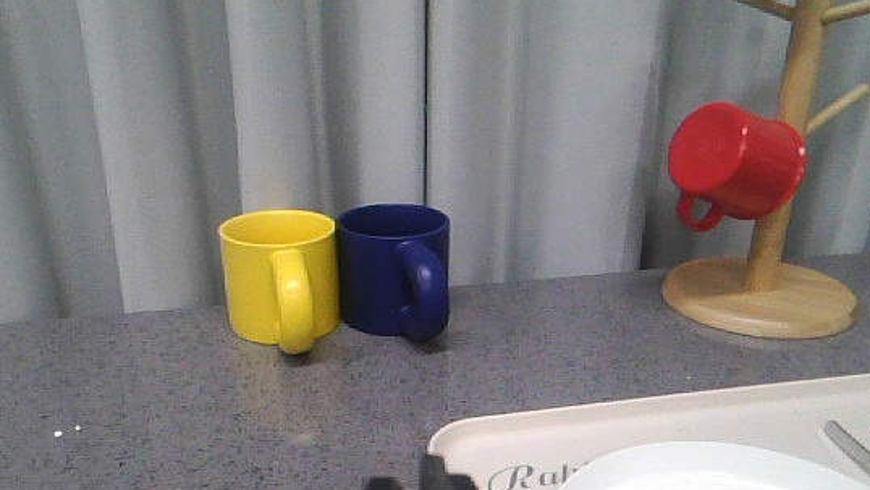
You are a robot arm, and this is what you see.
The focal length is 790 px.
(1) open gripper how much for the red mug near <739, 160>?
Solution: The real-world width of the red mug near <739, 160> is close to 0.093 m.
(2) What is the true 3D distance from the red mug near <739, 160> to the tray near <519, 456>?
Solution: The red mug near <739, 160> and the tray near <519, 456> are 0.254 m apart.
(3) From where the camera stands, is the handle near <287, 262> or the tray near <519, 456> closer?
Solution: Looking at the handle near <287, 262> and the tray near <519, 456>, the camera sits closer to the tray.
